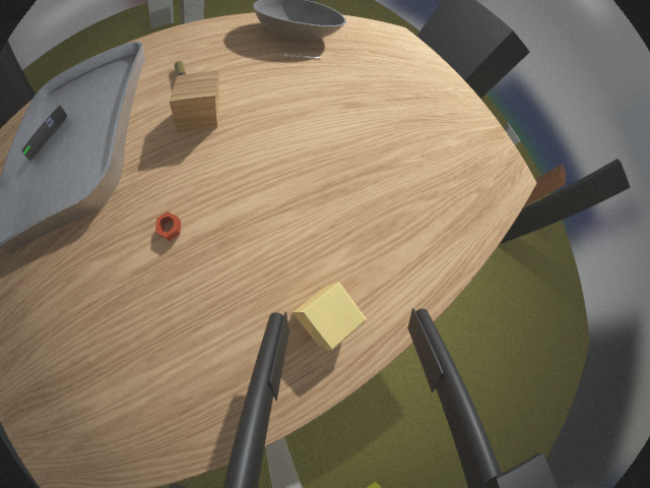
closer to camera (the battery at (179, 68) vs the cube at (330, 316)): the cube
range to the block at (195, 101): 132 mm
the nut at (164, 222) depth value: 132 mm
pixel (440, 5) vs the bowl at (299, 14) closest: the bowl at (299, 14)
